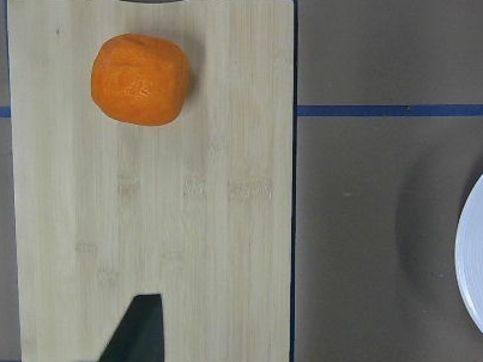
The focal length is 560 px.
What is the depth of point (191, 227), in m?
0.49
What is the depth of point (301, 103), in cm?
48.7
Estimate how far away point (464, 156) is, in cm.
48.9
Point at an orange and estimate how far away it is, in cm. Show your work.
Pixel: (142, 78)
Opposite edges: (91, 71), (189, 88)
Span in the image = √((189 - 91)² + (88 - 71)²) = 99 px
True span ≈ 7.6 cm
Depth = focal length × true span / span in the image = 560 × 7.6 / 99 = 43.0 cm
